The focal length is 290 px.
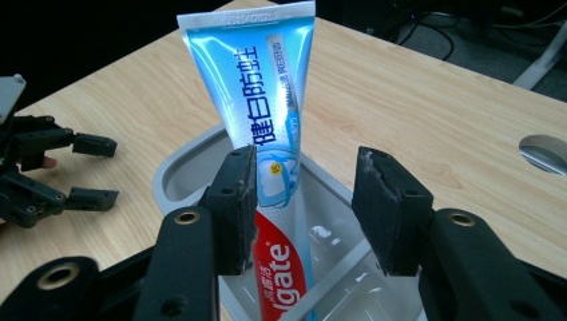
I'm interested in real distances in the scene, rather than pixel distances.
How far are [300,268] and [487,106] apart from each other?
0.307m

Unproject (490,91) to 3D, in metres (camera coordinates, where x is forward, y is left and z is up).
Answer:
(0.334, -0.240, 0.080)

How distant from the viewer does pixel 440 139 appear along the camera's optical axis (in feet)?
0.982

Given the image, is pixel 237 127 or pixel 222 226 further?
pixel 237 127

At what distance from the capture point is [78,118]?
379 millimetres

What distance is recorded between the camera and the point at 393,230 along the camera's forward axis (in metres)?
0.076

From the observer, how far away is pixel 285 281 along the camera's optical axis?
13.4cm

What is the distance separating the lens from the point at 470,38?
152.5 centimetres

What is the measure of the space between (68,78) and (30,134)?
14.75 inches

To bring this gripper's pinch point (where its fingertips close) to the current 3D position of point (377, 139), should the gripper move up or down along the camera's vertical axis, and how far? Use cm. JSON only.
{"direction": "up", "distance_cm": 2.8}

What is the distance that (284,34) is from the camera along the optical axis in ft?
0.407

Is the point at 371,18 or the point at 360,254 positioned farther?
the point at 371,18

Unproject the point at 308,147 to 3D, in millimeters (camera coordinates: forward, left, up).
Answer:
(312, -27, 13)

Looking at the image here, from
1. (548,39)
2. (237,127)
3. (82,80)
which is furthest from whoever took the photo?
(548,39)

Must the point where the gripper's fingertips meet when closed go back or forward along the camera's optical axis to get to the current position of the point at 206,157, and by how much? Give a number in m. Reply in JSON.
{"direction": "forward", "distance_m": 0.067}

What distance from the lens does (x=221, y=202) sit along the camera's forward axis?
0.074 metres

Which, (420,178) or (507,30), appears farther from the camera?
(507,30)

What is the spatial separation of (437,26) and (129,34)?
1642 millimetres

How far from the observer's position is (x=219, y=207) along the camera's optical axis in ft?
0.243

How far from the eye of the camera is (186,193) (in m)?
0.169

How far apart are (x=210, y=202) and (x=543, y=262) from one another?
0.883ft

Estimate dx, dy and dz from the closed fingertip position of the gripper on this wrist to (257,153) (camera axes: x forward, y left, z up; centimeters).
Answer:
(0.8, 1.9, 0.9)

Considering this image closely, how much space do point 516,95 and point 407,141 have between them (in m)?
0.147

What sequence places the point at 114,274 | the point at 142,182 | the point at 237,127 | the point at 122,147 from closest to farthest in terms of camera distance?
1. the point at 114,274
2. the point at 237,127
3. the point at 142,182
4. the point at 122,147

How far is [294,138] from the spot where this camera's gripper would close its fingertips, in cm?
2.3

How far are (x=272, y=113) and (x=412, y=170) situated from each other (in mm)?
205

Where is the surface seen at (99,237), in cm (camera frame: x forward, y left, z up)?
(26.9, 17.1, -7.2)
